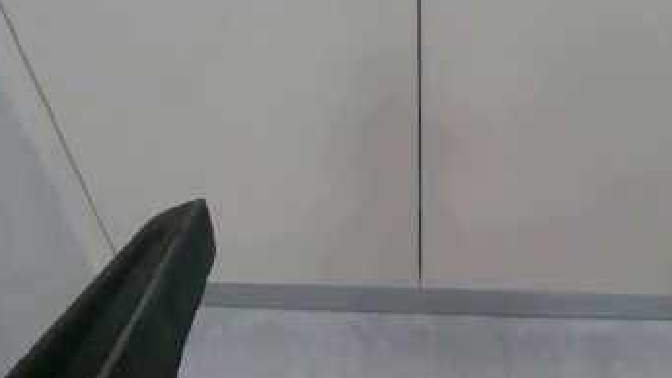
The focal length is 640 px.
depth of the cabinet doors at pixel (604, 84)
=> 62cm.
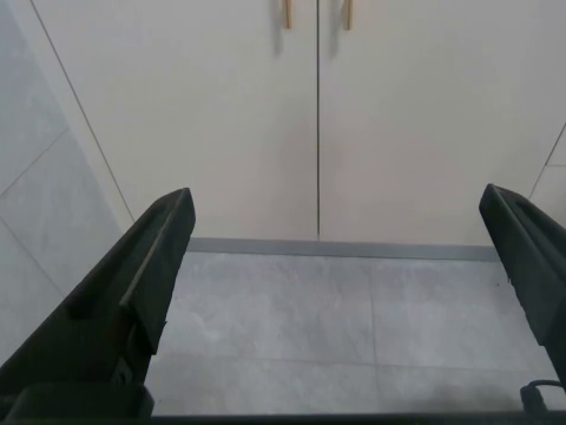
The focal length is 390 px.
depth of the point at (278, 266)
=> 96cm.
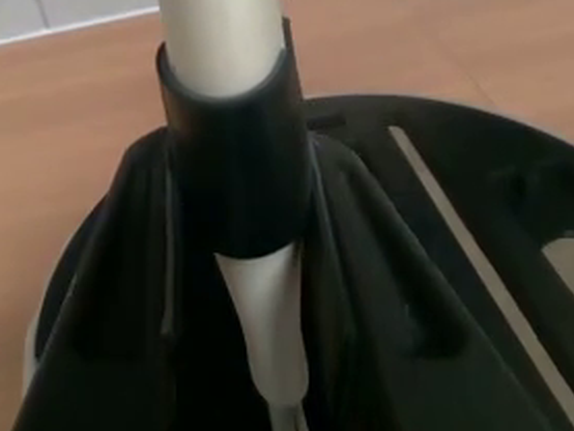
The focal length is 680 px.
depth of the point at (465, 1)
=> 61cm.
